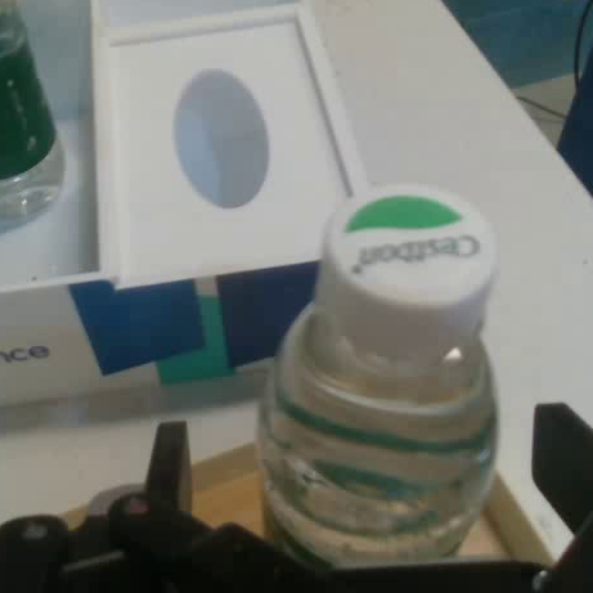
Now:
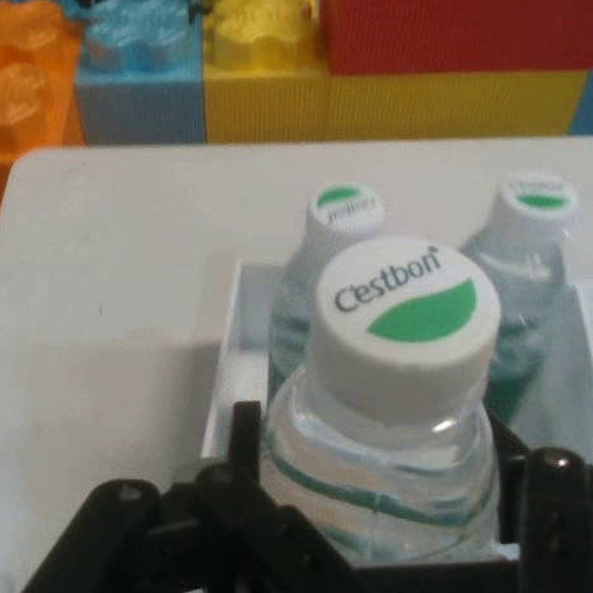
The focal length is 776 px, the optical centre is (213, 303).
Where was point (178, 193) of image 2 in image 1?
out of view
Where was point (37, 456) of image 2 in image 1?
out of view
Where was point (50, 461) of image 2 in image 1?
out of view
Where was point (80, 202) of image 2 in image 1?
out of view
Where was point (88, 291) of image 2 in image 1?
out of view
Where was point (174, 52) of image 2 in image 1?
out of view
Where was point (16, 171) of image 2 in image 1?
out of view
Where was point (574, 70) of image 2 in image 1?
out of view
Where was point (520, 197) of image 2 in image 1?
out of view
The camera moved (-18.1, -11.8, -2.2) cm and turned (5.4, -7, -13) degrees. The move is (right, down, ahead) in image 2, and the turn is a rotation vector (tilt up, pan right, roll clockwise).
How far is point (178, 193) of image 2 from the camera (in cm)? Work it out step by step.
Same point in image 1: out of view, so can't triangulate
Estimated depth ≈ 62.3 cm
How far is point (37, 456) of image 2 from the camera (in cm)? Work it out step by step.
Same point in image 1: out of view, so can't triangulate
Estimated depth ≈ 45.9 cm
